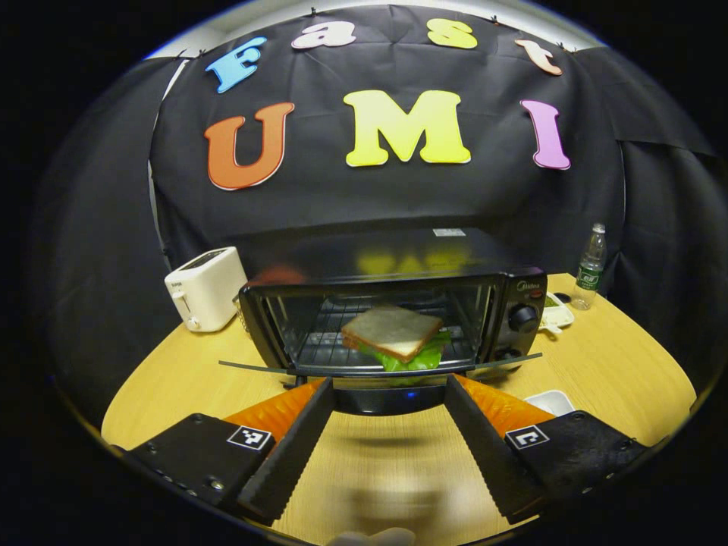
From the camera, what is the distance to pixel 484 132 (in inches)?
19.35

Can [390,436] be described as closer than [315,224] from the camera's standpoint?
Yes

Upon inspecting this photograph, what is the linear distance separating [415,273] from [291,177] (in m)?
0.505

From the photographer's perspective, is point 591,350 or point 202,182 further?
point 202,182

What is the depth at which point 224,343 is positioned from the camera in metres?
0.405

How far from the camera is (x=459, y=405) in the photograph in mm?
106

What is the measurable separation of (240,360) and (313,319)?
6.51 inches

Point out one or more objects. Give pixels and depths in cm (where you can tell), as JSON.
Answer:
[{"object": "black electric oven", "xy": [396, 303]}, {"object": "white toaster", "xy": [205, 287], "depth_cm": 41.1}, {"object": "round wooden table", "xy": [616, 364]}, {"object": "water bottle", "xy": [591, 267]}, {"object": "sandwich", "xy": [396, 337], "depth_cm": 27.4}]

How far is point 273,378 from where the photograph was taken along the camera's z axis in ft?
1.060

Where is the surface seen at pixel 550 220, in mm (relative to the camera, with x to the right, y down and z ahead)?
(548, -187, 548)

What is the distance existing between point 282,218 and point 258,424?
1.937ft

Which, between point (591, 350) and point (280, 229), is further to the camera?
point (280, 229)

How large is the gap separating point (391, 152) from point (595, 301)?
650 millimetres

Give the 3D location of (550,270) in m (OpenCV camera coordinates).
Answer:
(0.598, -0.014, 0.609)

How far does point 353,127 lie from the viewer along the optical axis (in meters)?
0.515

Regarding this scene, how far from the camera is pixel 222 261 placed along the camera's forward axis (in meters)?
0.487

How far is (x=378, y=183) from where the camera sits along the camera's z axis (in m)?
0.556

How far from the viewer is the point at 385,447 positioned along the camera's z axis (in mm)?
199
